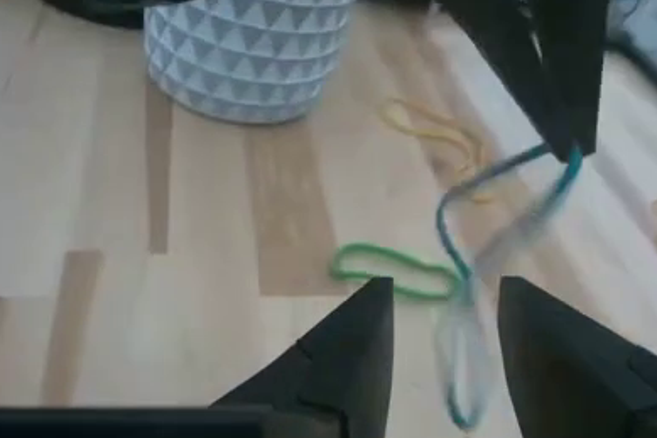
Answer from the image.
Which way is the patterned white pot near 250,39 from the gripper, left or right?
left
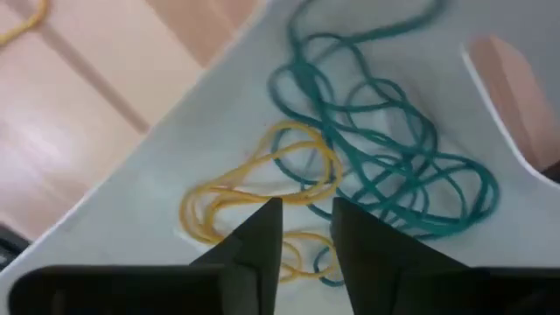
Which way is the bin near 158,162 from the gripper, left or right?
left
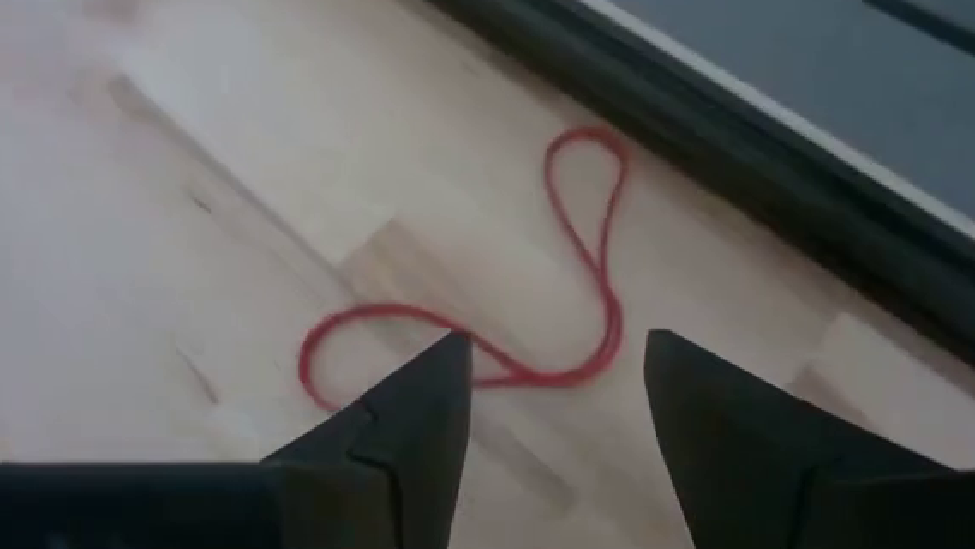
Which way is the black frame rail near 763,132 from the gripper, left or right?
right
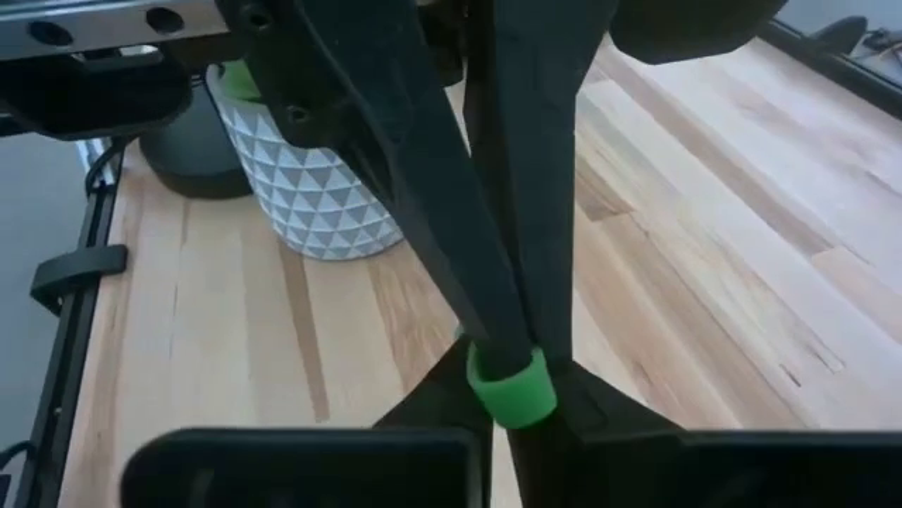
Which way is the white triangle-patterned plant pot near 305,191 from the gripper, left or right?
left
